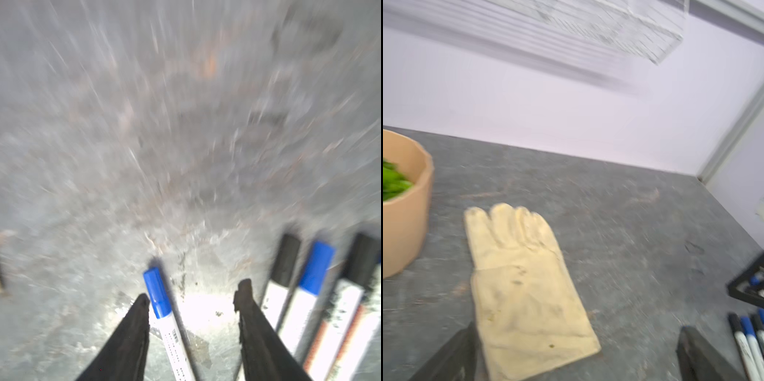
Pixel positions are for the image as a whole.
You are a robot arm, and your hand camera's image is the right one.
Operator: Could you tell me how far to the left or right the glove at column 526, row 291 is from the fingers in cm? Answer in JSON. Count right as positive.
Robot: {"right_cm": -5.6}
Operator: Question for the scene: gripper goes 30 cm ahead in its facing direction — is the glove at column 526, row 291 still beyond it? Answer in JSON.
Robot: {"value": false}
